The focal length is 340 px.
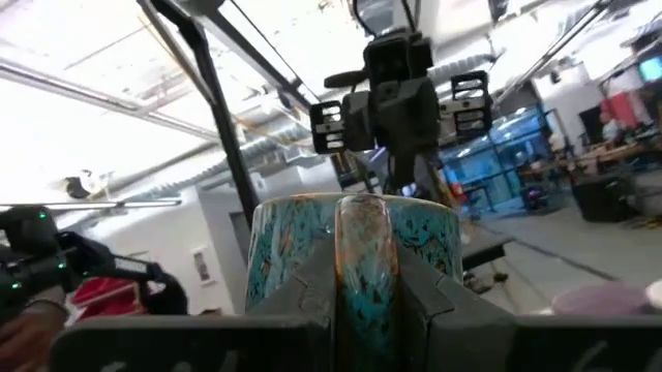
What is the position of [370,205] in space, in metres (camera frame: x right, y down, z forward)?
(0.012, 0.005, 0.092)

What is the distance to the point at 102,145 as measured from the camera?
3488 millimetres

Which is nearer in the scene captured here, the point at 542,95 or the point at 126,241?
the point at 126,241

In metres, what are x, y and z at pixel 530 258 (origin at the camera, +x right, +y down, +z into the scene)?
(2.400, 0.854, 3.947)

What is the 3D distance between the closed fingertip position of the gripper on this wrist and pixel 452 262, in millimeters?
40

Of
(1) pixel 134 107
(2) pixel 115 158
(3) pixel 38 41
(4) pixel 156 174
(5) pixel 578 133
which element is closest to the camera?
(3) pixel 38 41

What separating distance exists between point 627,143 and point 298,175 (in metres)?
4.528

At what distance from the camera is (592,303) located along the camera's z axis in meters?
0.366

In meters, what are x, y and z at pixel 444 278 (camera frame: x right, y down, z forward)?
(0.025, 0.020, 0.073)

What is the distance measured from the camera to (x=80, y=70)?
2.564 meters

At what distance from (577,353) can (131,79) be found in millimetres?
3430

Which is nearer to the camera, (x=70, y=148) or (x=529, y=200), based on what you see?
(x=70, y=148)

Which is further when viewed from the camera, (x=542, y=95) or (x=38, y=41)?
(x=542, y=95)

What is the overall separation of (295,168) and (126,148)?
8.061 ft

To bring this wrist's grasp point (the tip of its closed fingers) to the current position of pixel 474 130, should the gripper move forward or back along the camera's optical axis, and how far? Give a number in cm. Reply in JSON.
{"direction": "forward", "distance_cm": 20.9}

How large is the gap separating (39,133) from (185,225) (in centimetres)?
228.3

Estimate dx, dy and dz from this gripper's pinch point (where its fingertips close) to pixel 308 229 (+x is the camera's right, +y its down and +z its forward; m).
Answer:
(-0.017, -0.004, 0.007)

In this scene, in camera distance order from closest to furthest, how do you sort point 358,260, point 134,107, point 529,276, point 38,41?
1. point 358,260
2. point 38,41
3. point 134,107
4. point 529,276

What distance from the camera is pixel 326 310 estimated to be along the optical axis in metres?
0.061

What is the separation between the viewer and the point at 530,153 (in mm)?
5334

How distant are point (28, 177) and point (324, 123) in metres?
4.334

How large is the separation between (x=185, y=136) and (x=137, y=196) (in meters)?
1.156

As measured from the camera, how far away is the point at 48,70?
2.413 m

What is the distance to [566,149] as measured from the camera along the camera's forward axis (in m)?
5.085

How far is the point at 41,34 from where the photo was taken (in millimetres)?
2165

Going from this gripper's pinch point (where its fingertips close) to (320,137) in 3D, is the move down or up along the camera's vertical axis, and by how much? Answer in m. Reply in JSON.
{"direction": "up", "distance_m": 0.074}

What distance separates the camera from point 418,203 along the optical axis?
4.85 inches
